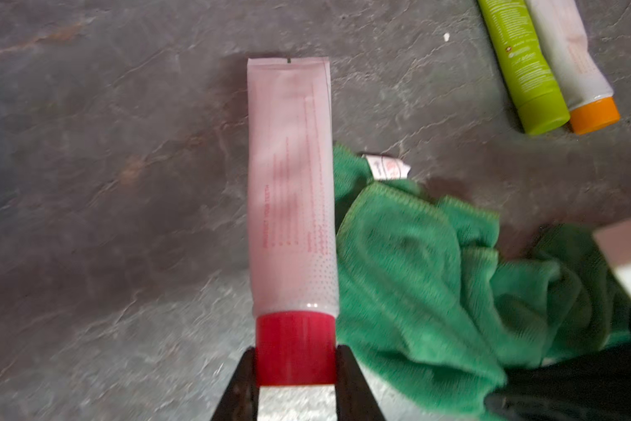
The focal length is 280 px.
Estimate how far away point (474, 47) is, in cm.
24.8
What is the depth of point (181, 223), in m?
0.187
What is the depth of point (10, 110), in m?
0.178
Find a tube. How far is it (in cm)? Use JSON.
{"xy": [536, 96], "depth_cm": 22.4}
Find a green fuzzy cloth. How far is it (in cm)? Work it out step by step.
Location: (450, 314)
Opposite edges: (423, 407), (489, 212)
Size in pixels = √((489 − 423)² + (407 − 212)²) = 206 px
True size ≈ 12.8 cm
Distance = focal length × true size ÷ size in pixels = 280 × 12.8 ÷ 206 = 17.4 cm
